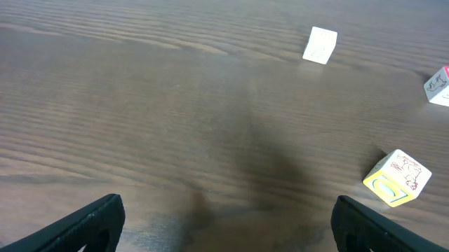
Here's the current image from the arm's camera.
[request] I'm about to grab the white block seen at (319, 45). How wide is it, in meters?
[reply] 0.030 meters, roughly.
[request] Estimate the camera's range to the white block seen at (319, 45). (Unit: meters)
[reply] Maybe 0.267 meters.
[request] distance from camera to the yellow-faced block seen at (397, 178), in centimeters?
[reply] It's roughly 17.5 centimeters from the lens.
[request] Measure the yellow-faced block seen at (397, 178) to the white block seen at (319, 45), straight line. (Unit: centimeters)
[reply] Roughly 16.5 centimeters.
